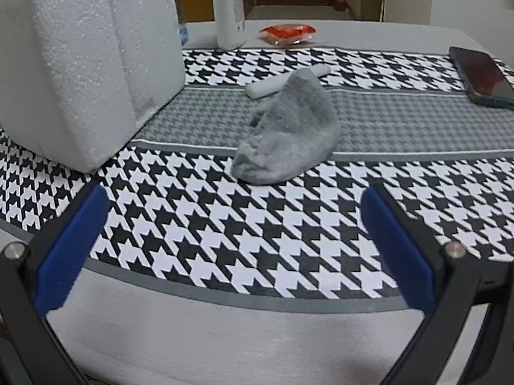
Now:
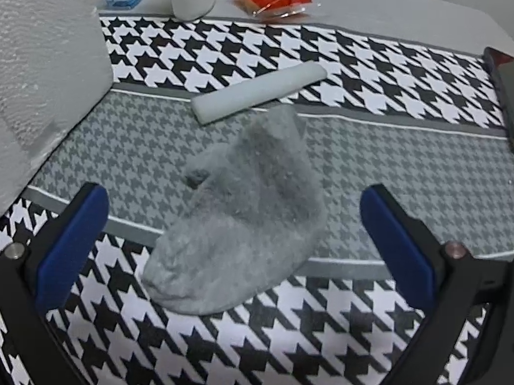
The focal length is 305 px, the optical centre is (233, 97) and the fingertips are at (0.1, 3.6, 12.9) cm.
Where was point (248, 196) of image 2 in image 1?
[292, 116]
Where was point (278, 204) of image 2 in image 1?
[311, 117]
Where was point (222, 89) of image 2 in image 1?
[263, 81]
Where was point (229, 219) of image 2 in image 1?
[281, 133]
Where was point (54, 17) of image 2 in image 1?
[159, 28]
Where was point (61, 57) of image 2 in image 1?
[161, 55]
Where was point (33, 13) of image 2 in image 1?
[149, 22]
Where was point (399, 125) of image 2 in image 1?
[382, 93]
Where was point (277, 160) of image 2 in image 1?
[307, 91]
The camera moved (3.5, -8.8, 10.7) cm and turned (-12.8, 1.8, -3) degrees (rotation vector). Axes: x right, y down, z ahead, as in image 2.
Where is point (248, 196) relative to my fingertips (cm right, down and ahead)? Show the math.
Match in image 1: (292, 116)
Lens distortion: small
Without the rotation = (292, 116) rotated by (12.8, -1.8, 3) degrees = (283, 50)
Parallax in y = 50 - 196 = -146 px
Pixels from centre = 50 - 97 = -47 px
Depth = (focal length * move down - pixels from centre * move ahead) / parallax = (305 * (-8.8) - (-47) * 10.7) / (-146) = (-2684 - (-502.9)) / (-146) = -2181.1 / (-146) = 14.9 cm
Right of the camera ≈ 0.7 cm
Down from the camera ≈ 5.0 cm
Offset = (right, down, depth) - fingertips = (0.7, 5.0, 14.9) - (0.1, 3.6, 12.9) = (0.6, 1.4, 2.0) cm
Between the fingers? no
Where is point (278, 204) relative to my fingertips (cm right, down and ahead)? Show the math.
Match in image 1: (311, 117)
Lens distortion: small
Without the rotation = (311, 117) rotated by (12.8, -1.8, 3) degrees = (302, 52)
Parallax in y = 52 - 204 = -152 px
Pixels from centre = 52 - 97 = -45 px
Depth = (focal length * move down - pixels from centre * move ahead) / parallax = (305 * (-8.8) - (-45) * 10.7) / (-152) = (-2684 - (-481.5)) / (-152) = -2202.5 / (-152) = 14.5 cm
Right of the camera ≈ 2.3 cm
Down from the camera ≈ 5.4 cm
Offset = (right, down, depth) - fingertips = (2.3, 5.4, 14.5) - (0.1, 3.6, 12.9) = (2.2, 1.8, 1.6) cm
Between the fingers? no
